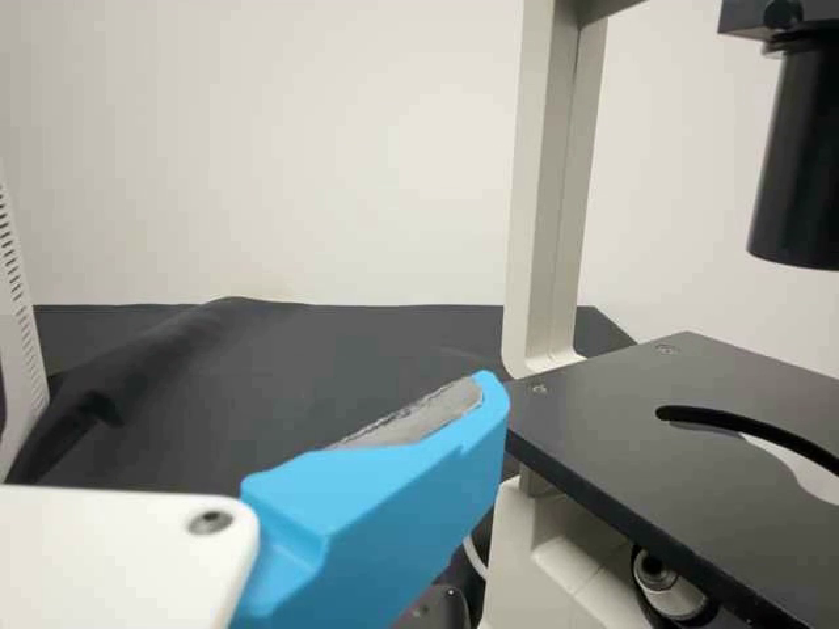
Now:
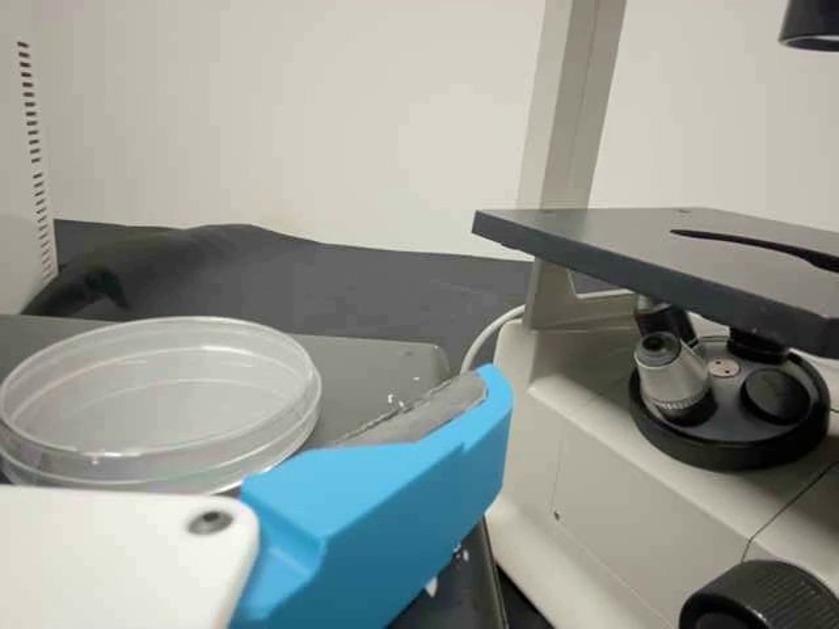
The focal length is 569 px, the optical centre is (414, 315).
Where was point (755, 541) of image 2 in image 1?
out of view
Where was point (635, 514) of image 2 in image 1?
out of view
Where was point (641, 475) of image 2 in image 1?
out of view
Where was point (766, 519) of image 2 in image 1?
out of view
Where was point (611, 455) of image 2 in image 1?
out of view
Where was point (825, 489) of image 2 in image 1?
out of view
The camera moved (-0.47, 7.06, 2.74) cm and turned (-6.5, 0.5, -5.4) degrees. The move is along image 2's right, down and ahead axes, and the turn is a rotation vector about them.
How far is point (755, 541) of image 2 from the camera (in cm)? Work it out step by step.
Same point in image 1: out of view, so can't triangulate
Estimated depth: about 18.8 cm
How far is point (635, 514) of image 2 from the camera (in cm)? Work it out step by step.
Same point in image 1: out of view, so can't triangulate
Estimated depth: about 22.9 cm
